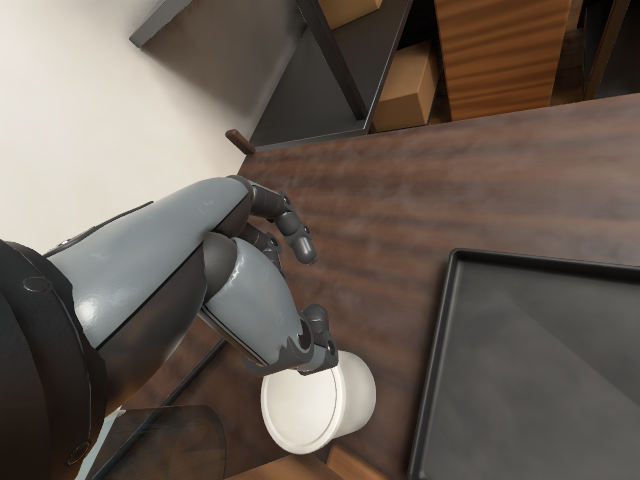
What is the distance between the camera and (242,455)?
0.353 meters

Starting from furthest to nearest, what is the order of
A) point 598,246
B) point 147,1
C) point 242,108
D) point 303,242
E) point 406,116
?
point 406,116 > point 242,108 > point 147,1 > point 598,246 > point 303,242

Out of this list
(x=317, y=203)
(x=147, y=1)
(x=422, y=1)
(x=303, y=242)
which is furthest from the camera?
(x=422, y=1)

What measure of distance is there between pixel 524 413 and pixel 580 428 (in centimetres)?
3.6

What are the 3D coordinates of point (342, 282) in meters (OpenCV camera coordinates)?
(0.034, 0.064, 0.388)

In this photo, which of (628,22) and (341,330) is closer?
(341,330)

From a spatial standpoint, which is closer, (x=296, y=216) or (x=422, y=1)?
(x=296, y=216)

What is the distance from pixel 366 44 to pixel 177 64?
0.619m

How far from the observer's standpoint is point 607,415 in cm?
20.7

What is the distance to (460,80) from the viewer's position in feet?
3.575

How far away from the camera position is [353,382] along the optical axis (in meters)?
0.260

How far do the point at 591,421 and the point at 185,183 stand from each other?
975 millimetres

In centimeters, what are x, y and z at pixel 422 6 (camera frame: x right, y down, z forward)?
(54.9, -125.0, 137.1)

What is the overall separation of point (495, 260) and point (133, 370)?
329 millimetres

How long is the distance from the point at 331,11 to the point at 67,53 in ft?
2.843

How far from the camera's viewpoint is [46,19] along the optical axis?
567 mm

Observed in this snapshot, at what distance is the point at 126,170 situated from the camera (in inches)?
27.96

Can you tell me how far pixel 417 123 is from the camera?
3.832 feet

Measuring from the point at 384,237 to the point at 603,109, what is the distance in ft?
0.973

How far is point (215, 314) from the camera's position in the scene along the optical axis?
83 millimetres

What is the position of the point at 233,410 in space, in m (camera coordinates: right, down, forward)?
(-0.132, 0.260, 0.390)

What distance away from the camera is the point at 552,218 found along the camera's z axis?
11.27 inches

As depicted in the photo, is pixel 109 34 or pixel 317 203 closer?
pixel 317 203
